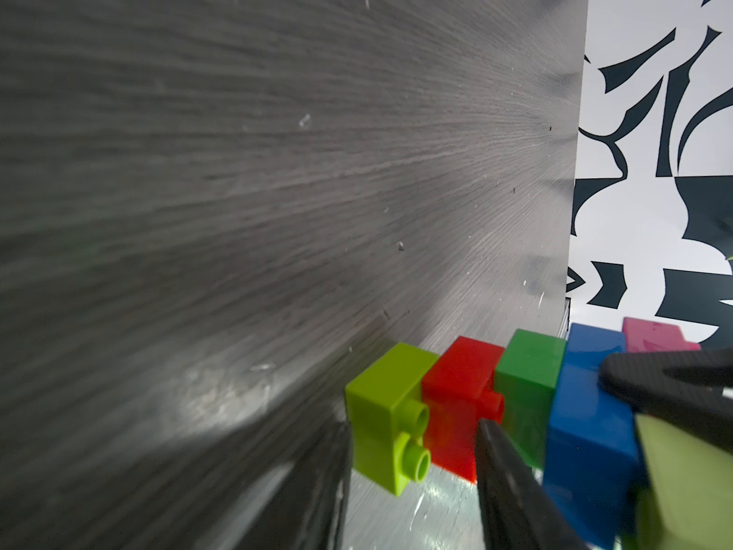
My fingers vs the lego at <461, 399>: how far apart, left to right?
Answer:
right 0.6 inches
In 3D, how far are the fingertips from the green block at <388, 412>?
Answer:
approx. 0.6 inches
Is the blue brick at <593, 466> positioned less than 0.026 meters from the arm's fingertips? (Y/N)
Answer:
N
